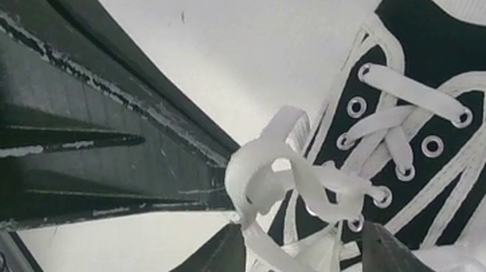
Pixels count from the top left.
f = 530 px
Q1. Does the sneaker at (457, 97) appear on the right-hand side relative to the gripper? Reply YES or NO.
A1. YES.

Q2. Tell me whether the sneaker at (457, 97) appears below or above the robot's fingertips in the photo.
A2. Above.

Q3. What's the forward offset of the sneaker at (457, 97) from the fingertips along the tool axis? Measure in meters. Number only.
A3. 0.071

